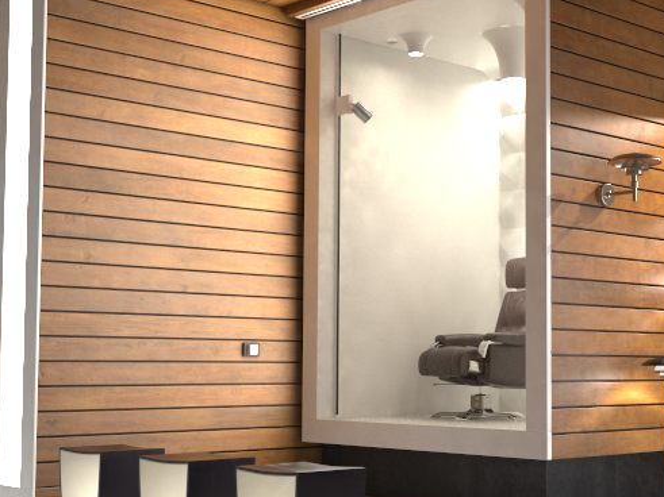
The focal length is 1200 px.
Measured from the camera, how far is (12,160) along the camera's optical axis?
6.86 metres

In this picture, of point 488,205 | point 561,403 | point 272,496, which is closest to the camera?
point 272,496

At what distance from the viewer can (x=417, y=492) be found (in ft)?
22.8

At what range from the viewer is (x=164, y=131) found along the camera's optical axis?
709cm

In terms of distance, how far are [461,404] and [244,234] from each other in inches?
79.7

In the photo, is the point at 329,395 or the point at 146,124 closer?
the point at 146,124

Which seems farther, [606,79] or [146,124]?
[146,124]

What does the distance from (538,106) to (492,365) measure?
1.82 m

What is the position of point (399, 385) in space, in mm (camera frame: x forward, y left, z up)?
(7869, -447, -906)

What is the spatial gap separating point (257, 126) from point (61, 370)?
1966mm

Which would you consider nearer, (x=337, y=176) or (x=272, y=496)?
(x=272, y=496)

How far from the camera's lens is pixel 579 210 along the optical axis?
6256 millimetres

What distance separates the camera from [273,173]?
757 cm

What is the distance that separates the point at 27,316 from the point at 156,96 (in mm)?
1470

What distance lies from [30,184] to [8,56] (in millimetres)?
823

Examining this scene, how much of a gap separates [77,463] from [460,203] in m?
3.43

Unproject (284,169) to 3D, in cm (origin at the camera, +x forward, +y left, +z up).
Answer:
(762, 29, 50)

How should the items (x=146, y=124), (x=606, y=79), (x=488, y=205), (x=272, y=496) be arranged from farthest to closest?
(x=488, y=205) > (x=146, y=124) > (x=606, y=79) > (x=272, y=496)

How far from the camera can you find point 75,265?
21.9ft

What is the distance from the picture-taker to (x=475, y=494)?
21.6ft

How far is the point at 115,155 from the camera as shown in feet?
22.6

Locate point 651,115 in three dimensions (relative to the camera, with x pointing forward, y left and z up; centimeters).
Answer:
(673, -182, 76)

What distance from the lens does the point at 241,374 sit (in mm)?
7303
